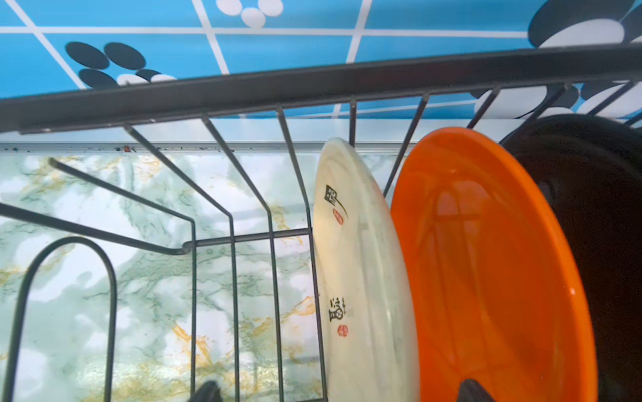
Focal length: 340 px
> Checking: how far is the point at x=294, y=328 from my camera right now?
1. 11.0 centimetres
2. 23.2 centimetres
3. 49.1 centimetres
2
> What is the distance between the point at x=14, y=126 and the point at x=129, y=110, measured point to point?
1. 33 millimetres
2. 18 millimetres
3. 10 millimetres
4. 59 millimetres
1
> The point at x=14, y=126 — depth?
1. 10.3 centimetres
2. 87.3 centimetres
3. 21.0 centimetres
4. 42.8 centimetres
1
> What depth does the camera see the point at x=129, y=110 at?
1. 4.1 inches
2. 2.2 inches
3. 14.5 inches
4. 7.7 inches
1
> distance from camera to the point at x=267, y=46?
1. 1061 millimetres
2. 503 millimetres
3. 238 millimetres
3
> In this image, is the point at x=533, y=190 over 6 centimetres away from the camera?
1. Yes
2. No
1
